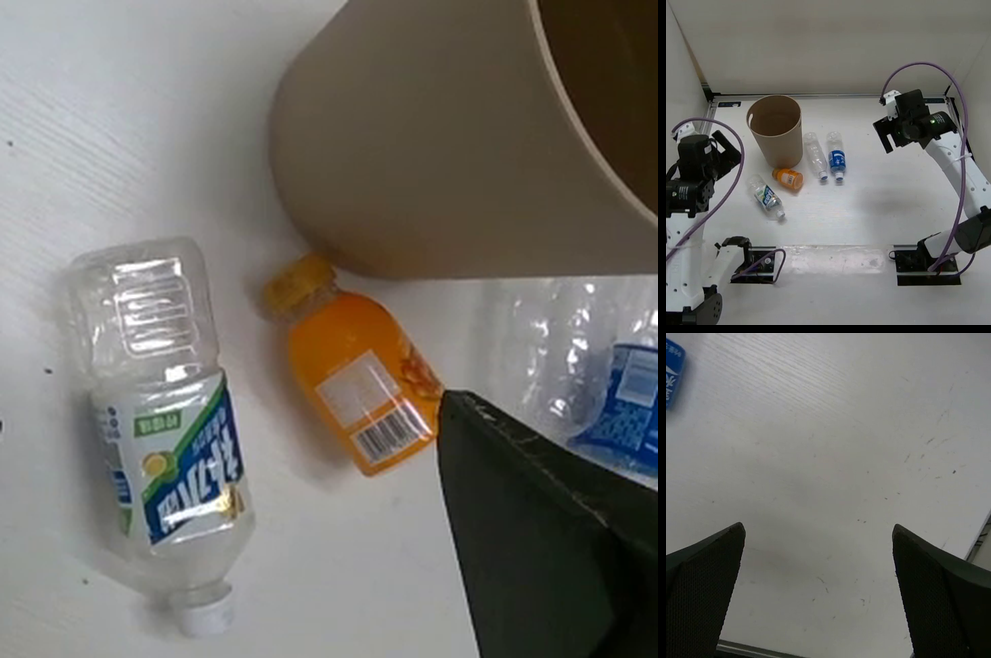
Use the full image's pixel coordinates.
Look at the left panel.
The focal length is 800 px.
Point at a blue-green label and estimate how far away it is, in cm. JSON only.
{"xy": [167, 441], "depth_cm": 37.0}
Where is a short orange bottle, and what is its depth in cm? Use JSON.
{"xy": [358, 374], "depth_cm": 41.0}
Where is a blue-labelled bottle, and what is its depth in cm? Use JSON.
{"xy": [644, 395], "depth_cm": 48.0}
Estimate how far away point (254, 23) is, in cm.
45.8
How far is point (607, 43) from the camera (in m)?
0.394
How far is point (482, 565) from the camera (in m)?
0.122
